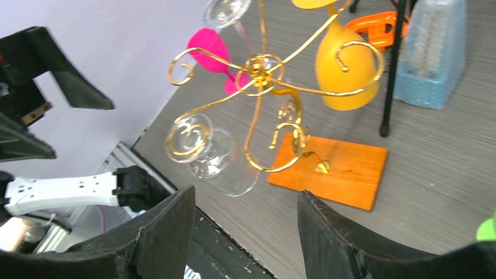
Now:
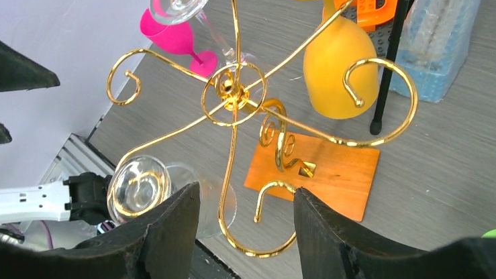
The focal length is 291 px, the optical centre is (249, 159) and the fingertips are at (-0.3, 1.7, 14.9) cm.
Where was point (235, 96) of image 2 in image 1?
[261, 76]
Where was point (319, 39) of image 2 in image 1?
[326, 41]
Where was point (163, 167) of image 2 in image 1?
[209, 122]
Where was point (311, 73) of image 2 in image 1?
[321, 68]
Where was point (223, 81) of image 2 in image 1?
[252, 65]
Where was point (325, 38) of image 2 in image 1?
[330, 40]
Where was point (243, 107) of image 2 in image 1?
[267, 84]
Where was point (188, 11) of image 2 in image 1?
[229, 20]
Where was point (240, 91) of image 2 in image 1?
[264, 73]
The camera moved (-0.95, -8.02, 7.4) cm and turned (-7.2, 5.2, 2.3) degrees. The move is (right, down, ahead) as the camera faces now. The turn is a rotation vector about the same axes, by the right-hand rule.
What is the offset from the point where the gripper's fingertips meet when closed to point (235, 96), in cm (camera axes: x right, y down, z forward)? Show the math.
Match in image 1: (261, 76)
Lens distortion: small
Without the rotation = (261, 76) rotated by (7.2, -5.2, -2.3) degrees = (230, 35)
Parallax in y = 35 - 96 = -61 px
Pixels from centre = 35 - 159 = -124 px
Depth = (focal length · move down - pixels from centre · move ahead) / parallax = (291 · (-8.02) - (-124) · 7.4) / (-61) = (-2333.82 - (-917.6)) / (-61) = -1416.22 / (-61) = 23.2 cm
Right of the camera = (x - centre x) · depth / focal length = (235 - 249) · 23.2 / 291 = -1.1 cm
Down from the camera = (y - centre y) · depth / focal length = (96 - 159) · 23.2 / 291 = -5.0 cm
From the fingertips = (right, down, depth) - fingertips = (-1.1, -5.0, 23.2) - (-0.3, 1.7, 14.9) = (-0.8, -6.7, 8.3) cm
Would the fingertips close on that exact spot? no
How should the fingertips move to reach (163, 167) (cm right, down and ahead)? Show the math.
Match in image 1: (209, 122)
Lens distortion: small
Without the rotation = (209, 122) rotated by (7.2, -5.2, -2.3) degrees = (178, 85)
Parallax in y = 85 - 167 = -82 px
Pixels from centre = 85 - 159 = -74 px
Depth = (focal length · move down - pixels from centre · move ahead) / parallax = (291 · (-8.02) - (-74) · 7.4) / (-82) = (-2333.82 - (-547.6)) / (-82) = -1786.22 / (-82) = 21.8 cm
Right of the camera = (x - centre x) · depth / focal length = (163 - 249) · 21.8 / 291 = -6.4 cm
Down from the camera = (y - centre y) · depth / focal length = (167 - 159) · 21.8 / 291 = 0.6 cm
From the fingertips = (right, down, depth) - fingertips = (-6.4, 0.6, 21.8) - (-0.3, 1.7, 14.9) = (-6.1, -1.1, 6.9) cm
Would the fingertips close on that exact spot? no
